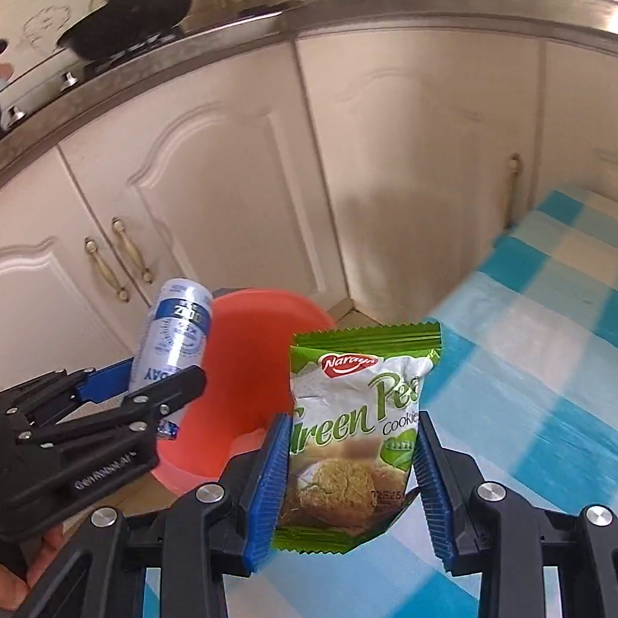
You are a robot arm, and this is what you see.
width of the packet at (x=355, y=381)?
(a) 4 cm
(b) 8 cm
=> a
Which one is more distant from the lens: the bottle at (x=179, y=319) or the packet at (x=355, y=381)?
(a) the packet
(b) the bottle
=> b
